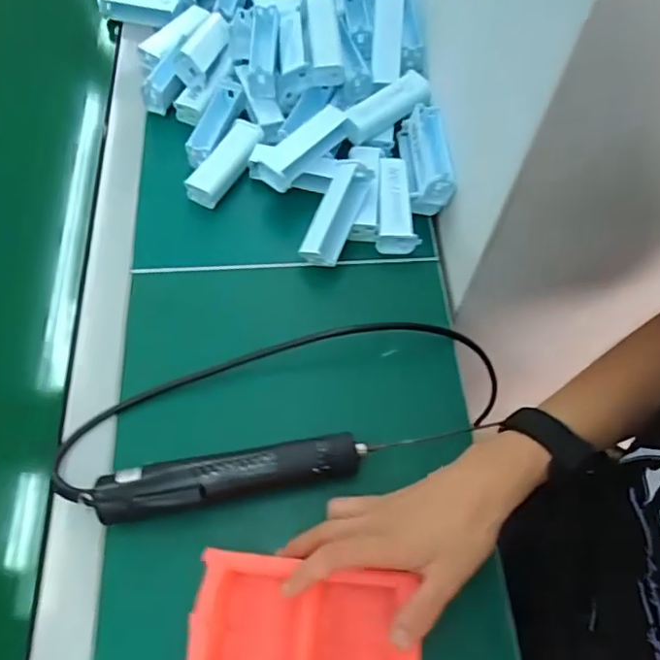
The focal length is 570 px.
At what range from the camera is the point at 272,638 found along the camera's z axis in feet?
1.25

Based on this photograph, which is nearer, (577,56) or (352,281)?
(577,56)

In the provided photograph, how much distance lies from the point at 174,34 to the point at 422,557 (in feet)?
2.28

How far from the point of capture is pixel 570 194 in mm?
423

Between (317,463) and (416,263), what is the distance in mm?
233

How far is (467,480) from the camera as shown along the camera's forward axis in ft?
1.26

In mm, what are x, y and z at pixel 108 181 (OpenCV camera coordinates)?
(-356, -239, 912)

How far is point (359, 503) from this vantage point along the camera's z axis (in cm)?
41.1

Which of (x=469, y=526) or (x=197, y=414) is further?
(x=197, y=414)

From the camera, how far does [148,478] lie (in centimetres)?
41.2

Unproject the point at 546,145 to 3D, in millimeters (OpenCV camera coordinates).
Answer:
(140, -120, 377)

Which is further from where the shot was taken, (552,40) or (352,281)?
(352,281)

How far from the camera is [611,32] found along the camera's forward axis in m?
0.30

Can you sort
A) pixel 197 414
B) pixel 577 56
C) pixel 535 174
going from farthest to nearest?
pixel 197 414
pixel 535 174
pixel 577 56

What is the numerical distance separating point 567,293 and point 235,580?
0.38m

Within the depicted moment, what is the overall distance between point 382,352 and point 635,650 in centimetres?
29.4

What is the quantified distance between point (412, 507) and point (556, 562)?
0.15 metres

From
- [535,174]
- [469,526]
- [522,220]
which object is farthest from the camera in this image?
[522,220]

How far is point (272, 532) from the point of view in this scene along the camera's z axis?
0.46 meters

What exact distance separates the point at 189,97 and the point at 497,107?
33.2 cm

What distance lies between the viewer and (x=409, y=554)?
36.2 cm

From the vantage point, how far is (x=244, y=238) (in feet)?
2.05

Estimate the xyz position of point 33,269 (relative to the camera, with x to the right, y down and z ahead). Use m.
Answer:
(-0.612, -0.125, 1.162)
